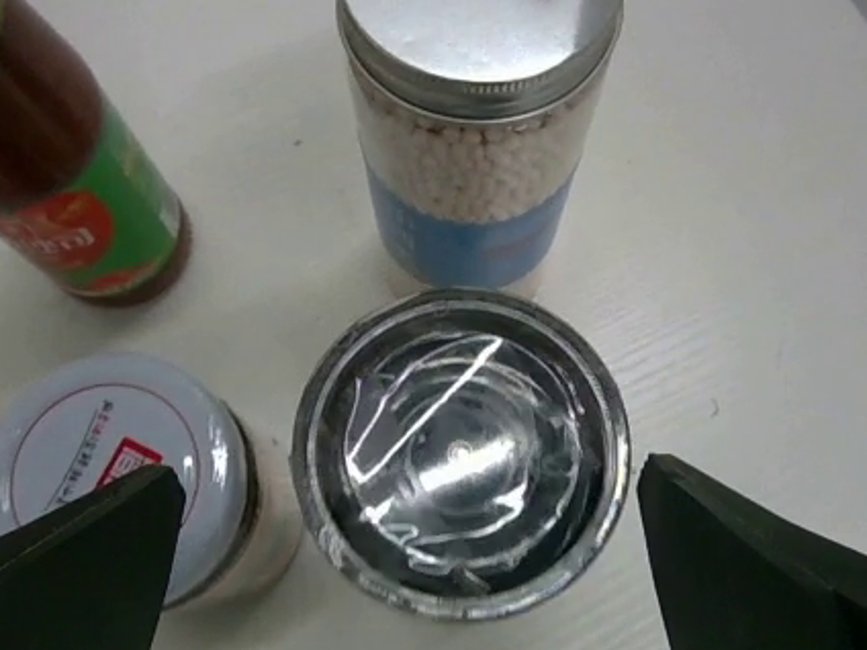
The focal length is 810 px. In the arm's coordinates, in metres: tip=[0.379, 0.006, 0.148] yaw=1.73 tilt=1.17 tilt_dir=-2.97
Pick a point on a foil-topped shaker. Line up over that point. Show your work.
Foil-topped shaker: at (457, 452)
Going straight down, the gripper lands at: (407, 479)
Gap right in the image ≈ 0.009 m
Gap up in the image ≈ 0.005 m
Image right, in the arm's axes = (cos(yaw), sin(yaw)) = (cos(1.73), sin(1.73)) = (-0.159, 0.987)
Image up, in the arm's axes = (-sin(yaw), cos(yaw)) = (-0.987, -0.159)
Move = gap right × image right + gap up × image up = 0.009 × (-0.159, 0.987) + 0.005 × (-0.987, -0.159) = (-0.006, 0.008) m
Goal = tip + move = (0.379, 0.006) + (-0.006, 0.008) = (0.373, 0.014) m
Distance to move = √((-0.006)² + 0.008²) = 0.010 m
Lined up before moving (within 0.02 m)? 0.010 < 0.02, so yes
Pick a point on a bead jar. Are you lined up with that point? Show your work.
Bead jar: at (477, 80)
Going straight down, the gripper lands at: (407, 479)
Gap right in the image ≈ 0.014 m
Gap up in the image ≈ 0.071 m
Image right, in the arm's axes = (cos(yaw), sin(yaw)) = (cos(1.73), sin(1.73)) = (-0.159, 0.987)
Image up, in the arm's axes = (-sin(yaw), cos(yaw)) = (-0.987, -0.159)
Move = gap right × image right + gap up × image up = 0.014 × (-0.159, 0.987) + 0.071 × (-0.987, -0.159) = (-0.072, 0.003) m
Goal = tip + move = (0.379, 0.006) + (-0.072, 0.003) = (0.307, 0.009) m
Distance to move = √((-0.072)² + 0.003²) = 0.072 m
Lined up (within 0.02 m)? 0.072 ≥ 0.02, so no
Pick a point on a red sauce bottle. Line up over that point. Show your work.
Red sauce bottle: at (1, 101)
Going straight down, the gripper lands at: (407, 479)
Gap right in the image ≈ -0.098 m
Gap up in the image ≈ 0.093 m
Image right, in the arm's axes = (cos(yaw), sin(yaw)) = (cos(1.73), sin(1.73)) = (-0.159, 0.987)
Image up, in the arm's axes = (-sin(yaw), cos(yaw)) = (-0.987, -0.159)
Move = gap right × image right + gap up × image up = -0.098 × (-0.159, 0.987) + 0.093 × (-0.987, -0.159) = (-0.076, -0.112) m
Goal = tip + move = (0.379, 0.006) + (-0.076, -0.112) = (0.303, -0.106) m
Distance to move = √((-0.076)² + (-0.112)²) = 0.135 m
Lined up before moving (within 0.02 m)? 0.135 ≥ 0.02, so no
